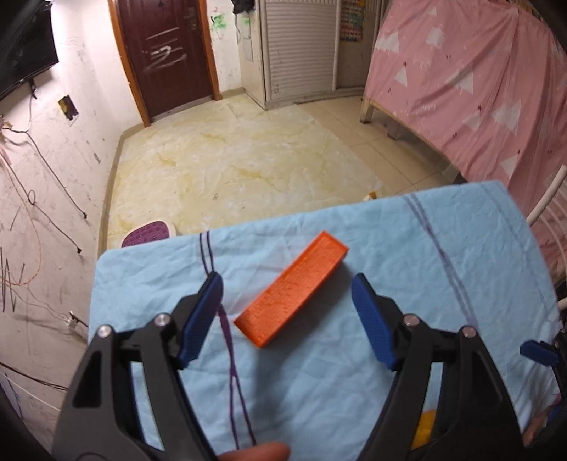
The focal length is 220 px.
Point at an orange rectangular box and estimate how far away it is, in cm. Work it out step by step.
Position in the image: (294, 288)
Endpoints: (279, 274), (306, 301)
Size in the image = √((306 − 279)² + (301 − 274)²) = 38 px
Real size ≈ 2.4 cm
Distance from the camera = focal length × real size / size in the image = 220 × 2.4 / 38 = 13.9 cm
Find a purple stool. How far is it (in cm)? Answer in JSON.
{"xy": [149, 232], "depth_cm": 103.4}
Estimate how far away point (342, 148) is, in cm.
147.6
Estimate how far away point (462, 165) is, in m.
0.984
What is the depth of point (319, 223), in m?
0.188
